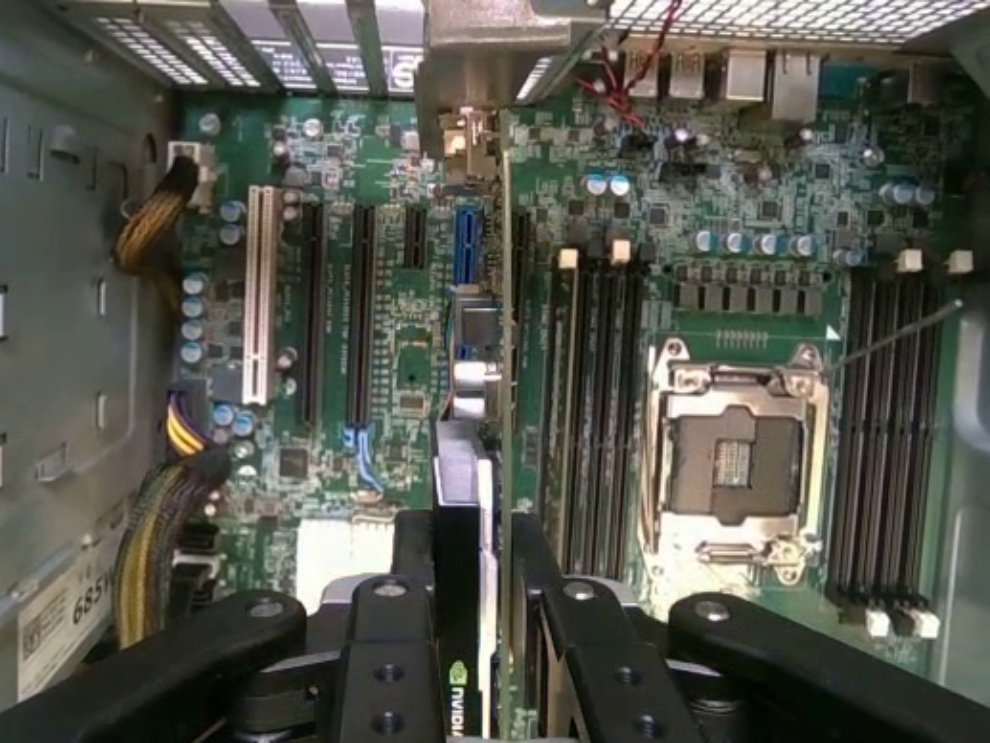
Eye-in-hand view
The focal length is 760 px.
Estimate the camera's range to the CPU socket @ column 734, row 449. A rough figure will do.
31 cm
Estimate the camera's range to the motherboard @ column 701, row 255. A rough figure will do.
31 cm
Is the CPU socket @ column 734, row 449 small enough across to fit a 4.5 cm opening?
nope
